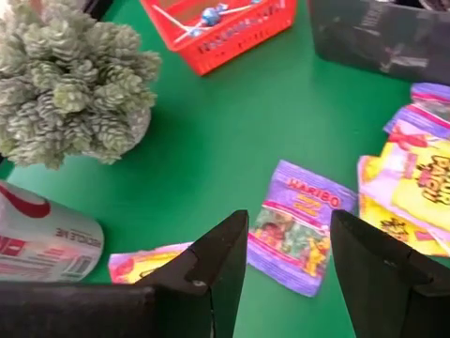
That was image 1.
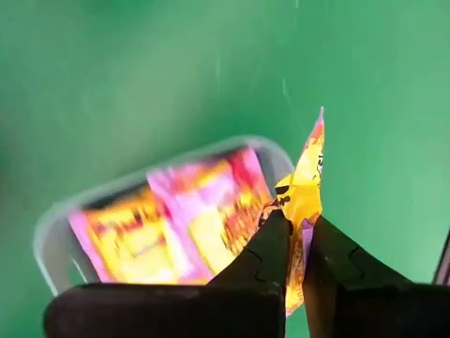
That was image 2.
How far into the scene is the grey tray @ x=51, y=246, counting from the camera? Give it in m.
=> 0.242
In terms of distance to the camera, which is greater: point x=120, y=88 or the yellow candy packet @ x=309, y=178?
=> point x=120, y=88
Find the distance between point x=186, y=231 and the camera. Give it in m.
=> 0.202
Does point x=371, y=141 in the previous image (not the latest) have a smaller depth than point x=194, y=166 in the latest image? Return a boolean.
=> false
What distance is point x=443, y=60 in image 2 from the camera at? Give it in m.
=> 0.233
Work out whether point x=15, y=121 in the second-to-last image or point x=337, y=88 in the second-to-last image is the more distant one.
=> point x=337, y=88 in the second-to-last image
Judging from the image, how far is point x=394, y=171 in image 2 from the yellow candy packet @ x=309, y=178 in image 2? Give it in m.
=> 0.197
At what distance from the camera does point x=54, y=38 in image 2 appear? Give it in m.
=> 0.217
